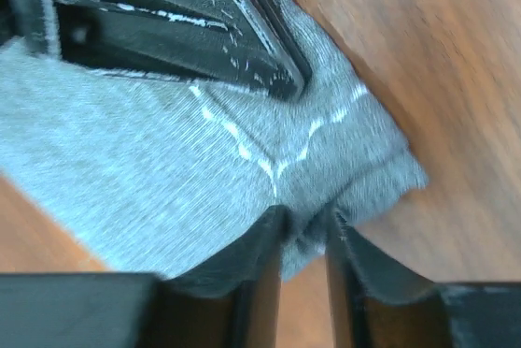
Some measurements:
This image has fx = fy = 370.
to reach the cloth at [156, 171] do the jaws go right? no
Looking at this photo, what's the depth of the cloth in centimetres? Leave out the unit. 19.4
